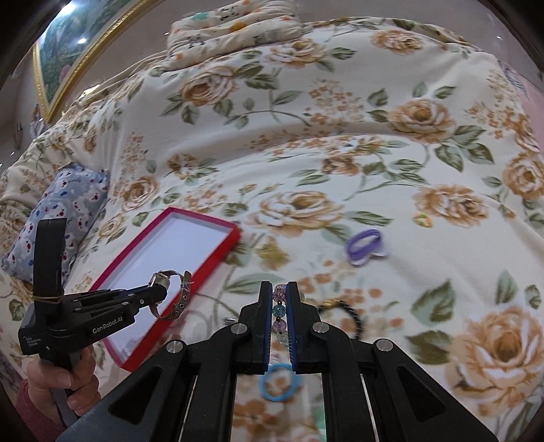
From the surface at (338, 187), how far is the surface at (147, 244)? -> Somewhere around 40.5 centimeters.
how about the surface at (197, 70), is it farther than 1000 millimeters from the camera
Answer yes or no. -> No
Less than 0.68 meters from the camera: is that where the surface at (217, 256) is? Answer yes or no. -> Yes
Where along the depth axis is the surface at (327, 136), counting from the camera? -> The depth is 47.8 centimeters.
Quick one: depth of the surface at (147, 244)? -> Its depth is about 38.7 centimeters.
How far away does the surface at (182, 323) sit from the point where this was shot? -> 24.0 centimeters from the camera.
